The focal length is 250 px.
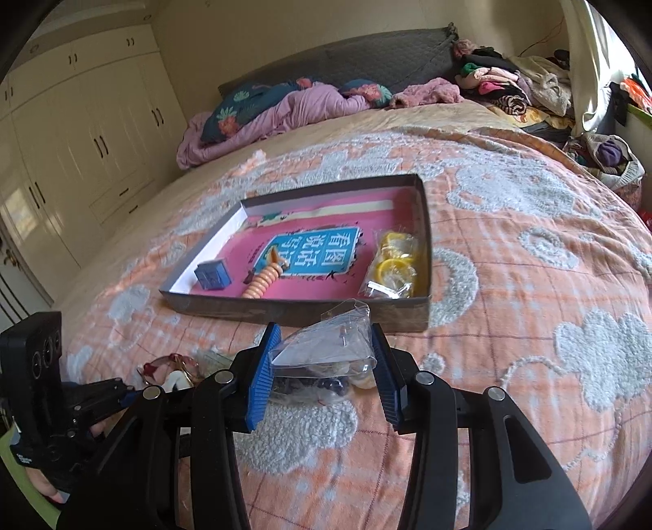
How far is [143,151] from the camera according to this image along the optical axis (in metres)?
1.83

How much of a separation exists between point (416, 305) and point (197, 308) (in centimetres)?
22.7

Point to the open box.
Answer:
(294, 314)

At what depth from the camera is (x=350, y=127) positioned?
0.91 metres

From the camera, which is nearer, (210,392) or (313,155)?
(210,392)

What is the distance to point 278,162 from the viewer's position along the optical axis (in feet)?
2.33

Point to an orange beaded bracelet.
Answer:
[261,285]

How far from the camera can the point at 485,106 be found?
3.303 ft

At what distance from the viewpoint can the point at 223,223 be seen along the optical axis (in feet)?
1.26

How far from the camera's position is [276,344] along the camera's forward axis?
0.370 ft

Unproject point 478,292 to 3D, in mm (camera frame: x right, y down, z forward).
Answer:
(131, 21, 183)

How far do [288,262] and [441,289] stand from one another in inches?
6.51

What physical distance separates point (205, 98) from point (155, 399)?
3.00 metres

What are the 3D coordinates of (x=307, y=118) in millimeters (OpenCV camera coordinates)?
(-100, -887, 1299)

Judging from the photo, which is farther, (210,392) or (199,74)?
(199,74)

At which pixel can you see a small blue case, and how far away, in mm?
(214, 275), 278 mm

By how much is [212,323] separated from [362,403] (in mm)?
181

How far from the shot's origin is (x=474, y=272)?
0.653 feet

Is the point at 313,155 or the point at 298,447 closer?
the point at 298,447

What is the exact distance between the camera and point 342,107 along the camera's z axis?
1248mm
